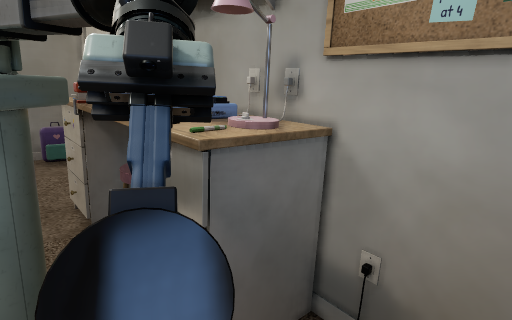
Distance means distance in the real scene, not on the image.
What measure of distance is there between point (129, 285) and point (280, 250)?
3.060 ft

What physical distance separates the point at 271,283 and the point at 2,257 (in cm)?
77.9

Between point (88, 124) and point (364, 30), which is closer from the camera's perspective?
point (364, 30)

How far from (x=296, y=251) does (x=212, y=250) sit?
989mm

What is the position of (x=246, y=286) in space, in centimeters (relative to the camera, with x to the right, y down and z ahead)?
(-3.0, 39.3, 99.0)

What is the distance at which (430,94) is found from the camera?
86.1 centimetres

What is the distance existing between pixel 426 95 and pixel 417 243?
16.79 inches

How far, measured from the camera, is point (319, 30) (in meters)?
1.103

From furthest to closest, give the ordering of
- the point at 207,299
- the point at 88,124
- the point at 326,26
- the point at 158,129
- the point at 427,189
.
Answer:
the point at 88,124, the point at 326,26, the point at 427,189, the point at 158,129, the point at 207,299

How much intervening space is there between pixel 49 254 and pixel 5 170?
95.9 centimetres

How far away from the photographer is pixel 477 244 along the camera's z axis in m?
0.819

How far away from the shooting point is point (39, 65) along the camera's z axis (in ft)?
10.369

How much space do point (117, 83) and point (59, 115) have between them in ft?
12.244

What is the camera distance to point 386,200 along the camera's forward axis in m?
0.992

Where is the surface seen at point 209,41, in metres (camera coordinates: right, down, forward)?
(-0.234, -0.596, 1.602)

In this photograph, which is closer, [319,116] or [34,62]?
[319,116]

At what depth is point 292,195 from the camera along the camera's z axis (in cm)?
104.8

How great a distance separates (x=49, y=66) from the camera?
126.62 inches

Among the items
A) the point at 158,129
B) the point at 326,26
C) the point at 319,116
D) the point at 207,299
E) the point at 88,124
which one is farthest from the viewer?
the point at 88,124

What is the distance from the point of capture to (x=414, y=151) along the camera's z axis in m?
0.910

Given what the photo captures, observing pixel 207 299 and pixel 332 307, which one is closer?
pixel 207 299

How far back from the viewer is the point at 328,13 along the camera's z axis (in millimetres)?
1045

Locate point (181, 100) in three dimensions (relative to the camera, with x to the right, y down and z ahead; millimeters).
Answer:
(-59, -47, 254)
